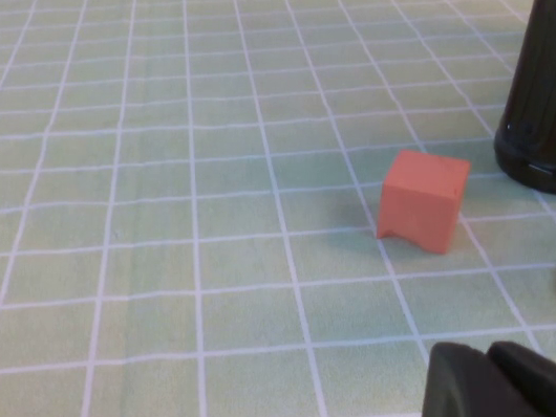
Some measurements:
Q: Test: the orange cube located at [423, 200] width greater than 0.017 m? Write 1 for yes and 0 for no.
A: 1
